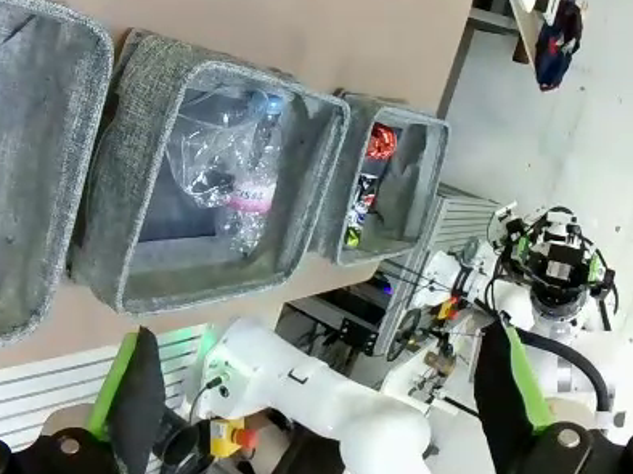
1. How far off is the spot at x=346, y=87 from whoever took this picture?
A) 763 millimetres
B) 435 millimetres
A
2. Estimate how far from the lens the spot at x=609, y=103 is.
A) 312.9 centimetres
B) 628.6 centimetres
A
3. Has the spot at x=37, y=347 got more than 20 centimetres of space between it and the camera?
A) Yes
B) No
A
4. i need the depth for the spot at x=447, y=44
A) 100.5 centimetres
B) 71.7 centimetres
A
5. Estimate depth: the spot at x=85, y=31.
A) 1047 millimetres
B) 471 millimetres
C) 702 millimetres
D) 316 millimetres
D
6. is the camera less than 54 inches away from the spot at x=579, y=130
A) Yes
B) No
B
